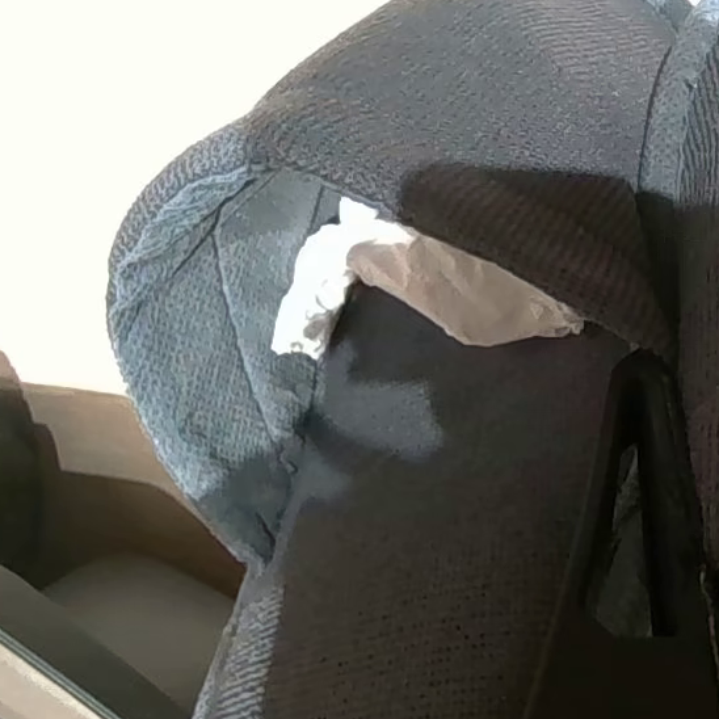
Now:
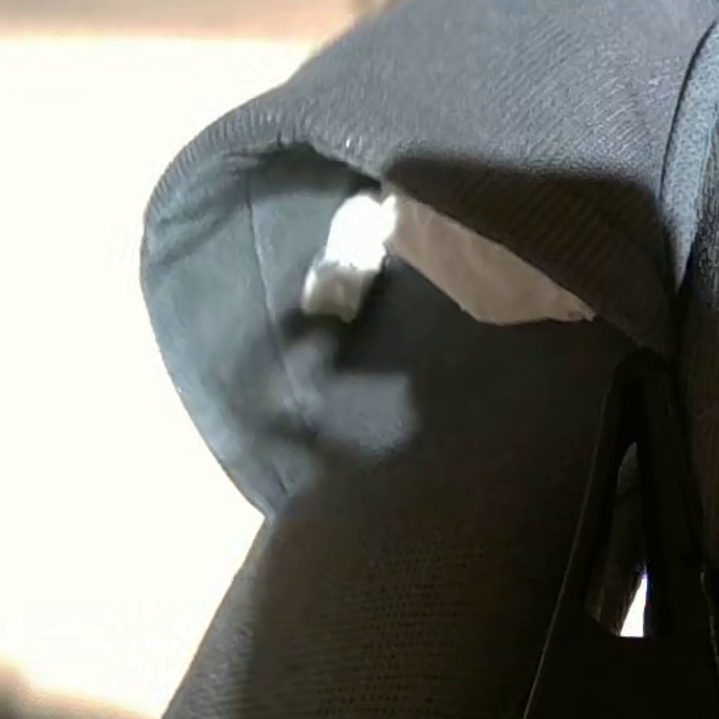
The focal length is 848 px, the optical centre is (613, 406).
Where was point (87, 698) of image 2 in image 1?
[86, 360]
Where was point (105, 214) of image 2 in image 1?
out of view
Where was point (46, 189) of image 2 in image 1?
out of view
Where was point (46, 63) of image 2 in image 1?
out of view
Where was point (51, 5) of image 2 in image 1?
out of view
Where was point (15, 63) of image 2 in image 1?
out of view
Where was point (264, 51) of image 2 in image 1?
out of view
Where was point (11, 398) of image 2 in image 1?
out of view
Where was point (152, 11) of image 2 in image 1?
out of view
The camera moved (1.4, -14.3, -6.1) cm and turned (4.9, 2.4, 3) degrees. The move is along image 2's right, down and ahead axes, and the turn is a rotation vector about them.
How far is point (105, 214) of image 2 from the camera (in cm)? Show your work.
In image 1: out of view, so can't triangulate
Depth by eye ≈ 40.7 cm
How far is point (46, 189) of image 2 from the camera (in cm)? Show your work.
In image 1: out of view, so can't triangulate
Depth by eye ≈ 40.2 cm
